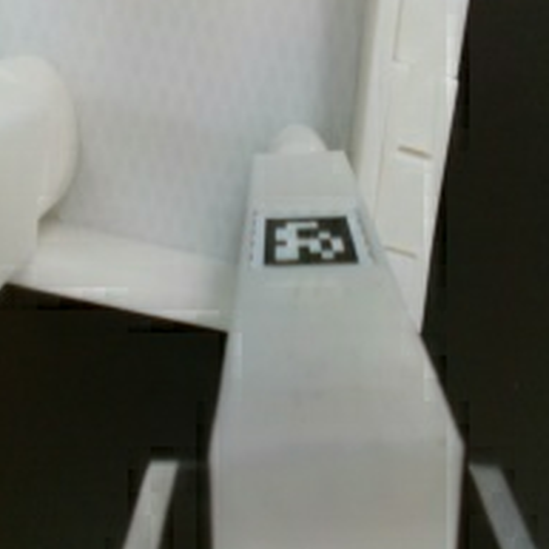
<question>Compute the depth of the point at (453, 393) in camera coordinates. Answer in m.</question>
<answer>Approximately 0.198 metres</answer>
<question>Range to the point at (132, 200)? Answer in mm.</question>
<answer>Approximately 185 millimetres</answer>
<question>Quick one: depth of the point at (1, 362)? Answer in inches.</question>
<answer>Approximately 7.9 inches</answer>
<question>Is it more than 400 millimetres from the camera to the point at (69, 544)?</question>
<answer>Nope</answer>
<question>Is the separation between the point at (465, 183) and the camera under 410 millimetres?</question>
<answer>Yep</answer>
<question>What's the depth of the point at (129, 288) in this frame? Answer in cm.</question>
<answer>Approximately 16.4 centimetres</answer>
